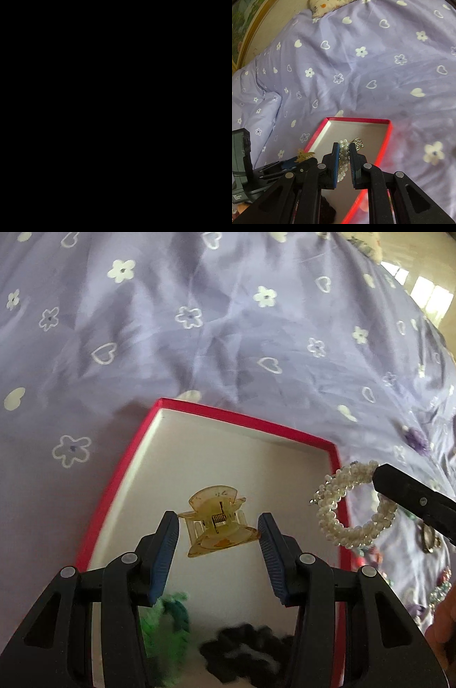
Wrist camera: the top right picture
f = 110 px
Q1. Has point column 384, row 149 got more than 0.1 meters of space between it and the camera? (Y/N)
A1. Y.

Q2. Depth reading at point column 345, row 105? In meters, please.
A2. Around 0.345 meters.

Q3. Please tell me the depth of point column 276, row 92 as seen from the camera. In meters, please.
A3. Around 0.623 meters.

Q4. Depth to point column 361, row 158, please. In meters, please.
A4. Around 0.089 meters.

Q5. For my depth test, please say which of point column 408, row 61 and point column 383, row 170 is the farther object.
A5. Point column 408, row 61.

